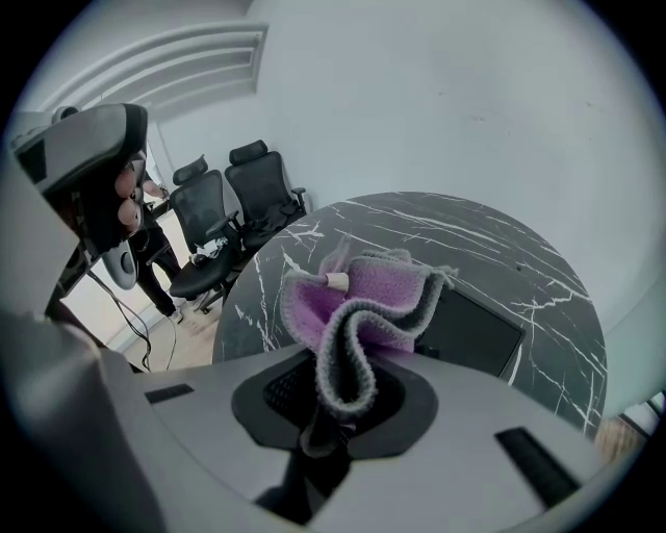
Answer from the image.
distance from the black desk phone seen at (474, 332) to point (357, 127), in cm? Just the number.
86.0
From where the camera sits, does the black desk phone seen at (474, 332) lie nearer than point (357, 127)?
yes
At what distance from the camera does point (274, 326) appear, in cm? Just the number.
20.9
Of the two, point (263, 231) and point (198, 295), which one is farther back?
point (263, 231)
